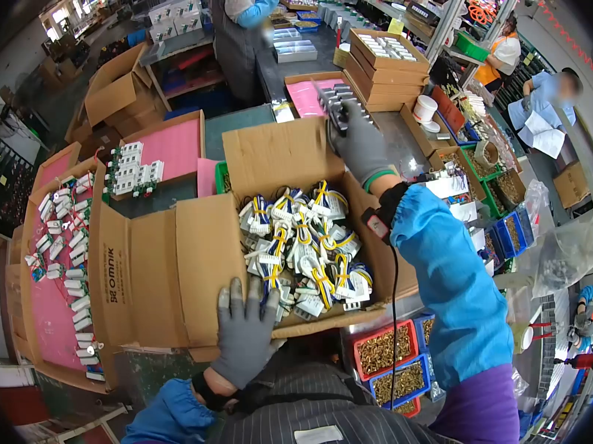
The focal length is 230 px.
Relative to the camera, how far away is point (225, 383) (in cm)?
27.0

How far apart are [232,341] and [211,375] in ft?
0.24

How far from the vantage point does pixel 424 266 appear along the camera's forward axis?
0.27 meters

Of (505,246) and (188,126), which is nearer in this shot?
(505,246)

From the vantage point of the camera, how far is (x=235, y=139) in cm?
39.8

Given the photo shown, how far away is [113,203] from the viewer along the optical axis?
2.225 ft

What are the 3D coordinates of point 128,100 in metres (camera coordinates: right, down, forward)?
(-0.957, -0.698, 0.894)

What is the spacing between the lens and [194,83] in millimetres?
1392

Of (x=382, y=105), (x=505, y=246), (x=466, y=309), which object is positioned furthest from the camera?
(x=382, y=105)

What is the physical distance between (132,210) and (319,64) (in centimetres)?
110.8

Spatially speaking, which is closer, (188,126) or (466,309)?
(466,309)

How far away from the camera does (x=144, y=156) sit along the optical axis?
2.465 ft

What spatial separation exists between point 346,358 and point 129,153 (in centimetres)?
109.3

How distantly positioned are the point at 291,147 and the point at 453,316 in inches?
15.18

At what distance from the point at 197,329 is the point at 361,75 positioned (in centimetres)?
99.7

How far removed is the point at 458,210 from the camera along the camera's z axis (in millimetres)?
581

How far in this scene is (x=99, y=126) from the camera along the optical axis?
1.21 meters

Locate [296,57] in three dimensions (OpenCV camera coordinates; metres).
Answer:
(0.002, -0.850, 0.950)

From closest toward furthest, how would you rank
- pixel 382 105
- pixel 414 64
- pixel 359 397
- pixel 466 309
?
pixel 466 309, pixel 359 397, pixel 414 64, pixel 382 105

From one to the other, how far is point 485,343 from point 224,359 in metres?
0.36

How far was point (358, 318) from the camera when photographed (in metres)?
0.35

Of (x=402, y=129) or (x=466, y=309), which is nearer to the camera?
(x=466, y=309)

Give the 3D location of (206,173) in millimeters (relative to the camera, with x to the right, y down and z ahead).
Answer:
(-296, -160, 700)
